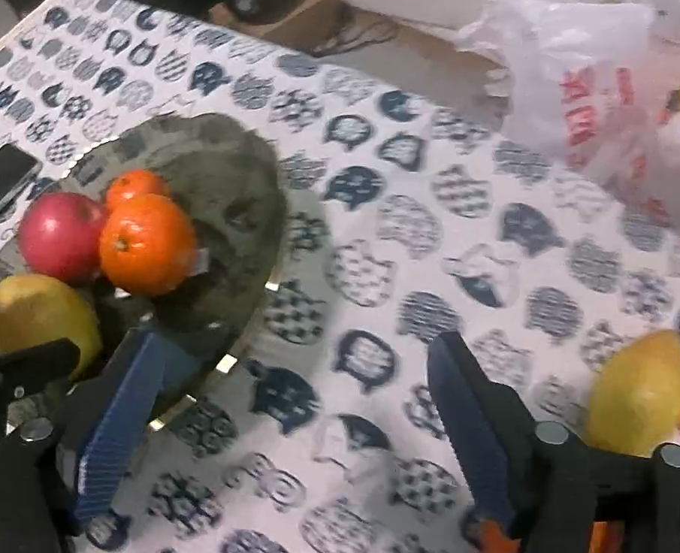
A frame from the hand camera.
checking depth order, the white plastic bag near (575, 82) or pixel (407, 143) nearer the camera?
Pixel (407, 143).
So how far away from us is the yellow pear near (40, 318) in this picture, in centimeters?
23.9 cm.
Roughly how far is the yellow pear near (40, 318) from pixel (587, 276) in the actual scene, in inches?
13.9 in.
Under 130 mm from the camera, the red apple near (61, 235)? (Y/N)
N.
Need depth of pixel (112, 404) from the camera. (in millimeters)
85 mm.
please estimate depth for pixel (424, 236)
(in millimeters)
297 mm.
